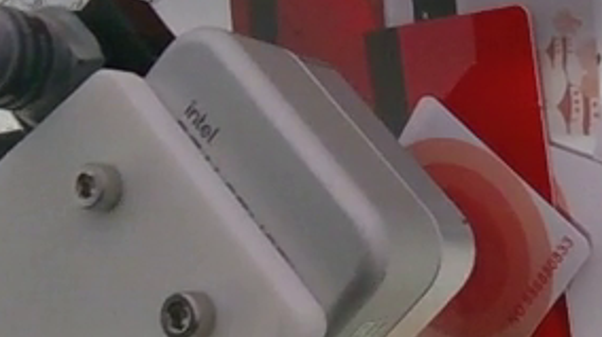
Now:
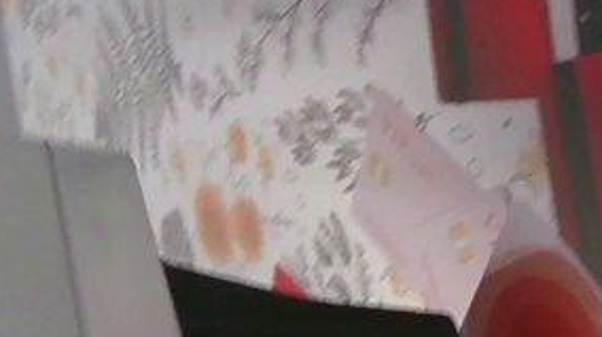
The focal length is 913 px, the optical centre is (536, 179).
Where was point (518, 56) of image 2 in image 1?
[343, 50]
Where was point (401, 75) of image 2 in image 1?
hidden
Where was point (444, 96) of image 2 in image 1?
hidden
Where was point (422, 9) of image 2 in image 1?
out of view
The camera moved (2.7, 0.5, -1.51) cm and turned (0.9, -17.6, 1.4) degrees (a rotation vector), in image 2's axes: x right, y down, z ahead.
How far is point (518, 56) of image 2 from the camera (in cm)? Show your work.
Match in image 1: (343, 50)
Lens distortion: small
Corrected for the turn = (343, 50) rotated by (-0.9, 17.6, -1.4) degrees = (624, 68)
Parallax in x = 624 − 518 = 106 px
Pixels from centre = 624 − 536 = 88 px
Depth = (focal length × move right − pixels from centre × move ahead) / parallax = (913 × 2.7 − 88 × (-1.51)) / 106 = (2465.1 − (-132.88)) / 106 = 2597.98 / 106 = 24.5 cm
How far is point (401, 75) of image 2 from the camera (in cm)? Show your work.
Match in image 1: hidden, so can't triangulate
Estimated depth ≈ 29.0 cm
